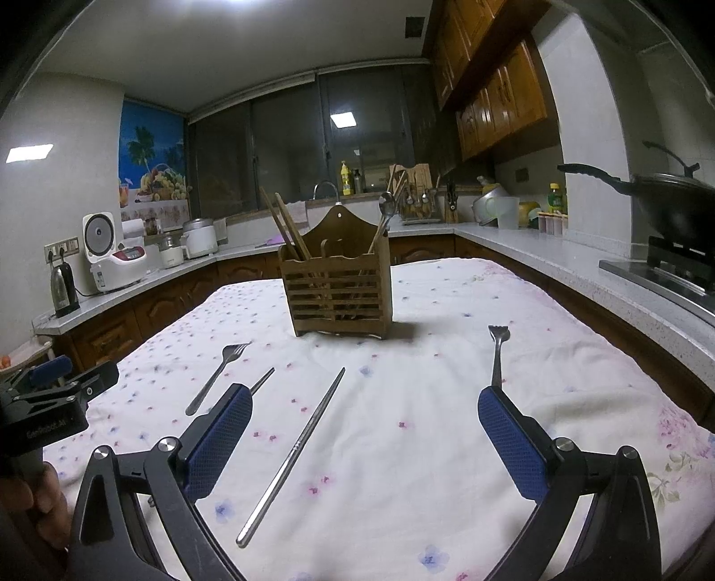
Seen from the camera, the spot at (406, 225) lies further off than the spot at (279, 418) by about 5.0 ft.
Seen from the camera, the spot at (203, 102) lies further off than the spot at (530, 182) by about 1.2 ft.
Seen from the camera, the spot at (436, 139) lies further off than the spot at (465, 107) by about 1.3 ft.
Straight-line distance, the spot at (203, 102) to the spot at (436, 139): 7.0 ft.
